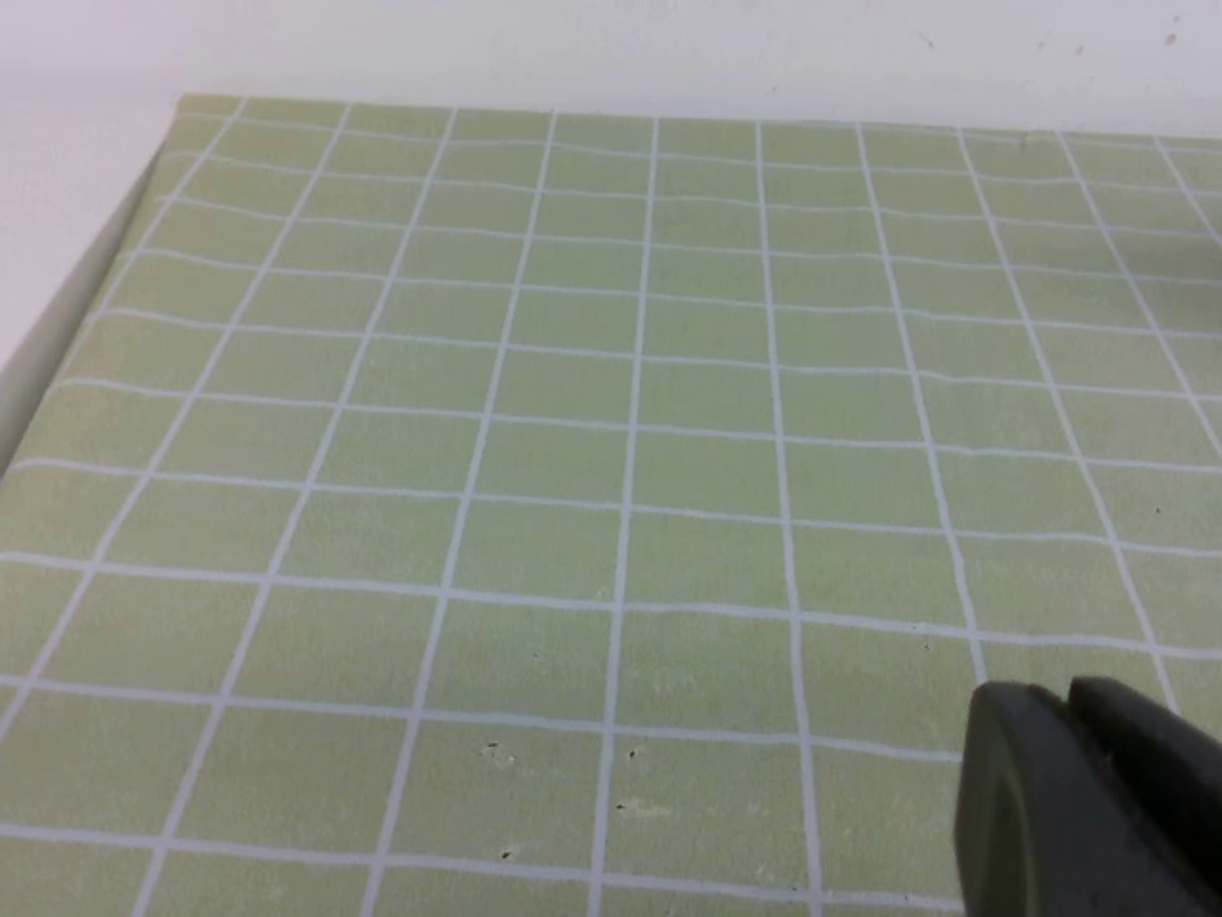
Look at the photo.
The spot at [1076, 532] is 0 mm above the table.
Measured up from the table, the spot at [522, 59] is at 21 mm.
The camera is 246 mm above the table.
